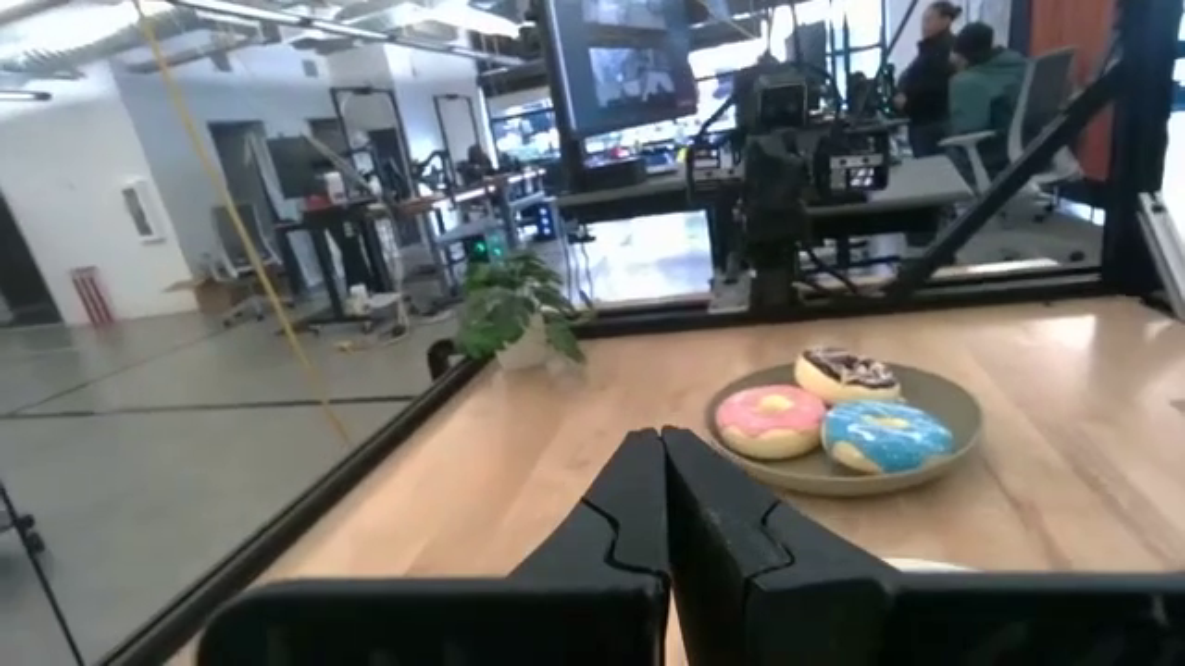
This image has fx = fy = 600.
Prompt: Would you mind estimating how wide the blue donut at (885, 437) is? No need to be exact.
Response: 8 cm

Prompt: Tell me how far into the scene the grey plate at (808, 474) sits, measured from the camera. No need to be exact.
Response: 41 cm

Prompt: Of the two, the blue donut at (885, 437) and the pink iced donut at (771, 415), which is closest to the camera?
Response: the blue donut

